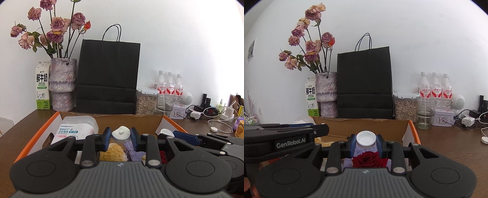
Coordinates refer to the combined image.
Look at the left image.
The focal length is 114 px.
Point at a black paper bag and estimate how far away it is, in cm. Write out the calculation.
Location: (107, 76)
Edges: (77, 74), (137, 80)
Size in pixels = √((137 − 77)² + (80 − 74)²) = 60 px
True size ≈ 24.9 cm
Distance from the camera = focal length × true size / size in pixels = 114 × 24.9 / 60 = 47.3 cm
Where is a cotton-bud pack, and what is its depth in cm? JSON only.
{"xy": [75, 131], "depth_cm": 15.0}
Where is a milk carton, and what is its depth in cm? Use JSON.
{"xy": [42, 87], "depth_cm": 43.8}
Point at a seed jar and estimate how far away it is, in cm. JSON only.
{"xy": [146, 102], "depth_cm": 50.7}
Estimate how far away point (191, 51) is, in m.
0.582
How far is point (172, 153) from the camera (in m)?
0.070
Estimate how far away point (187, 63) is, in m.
0.599
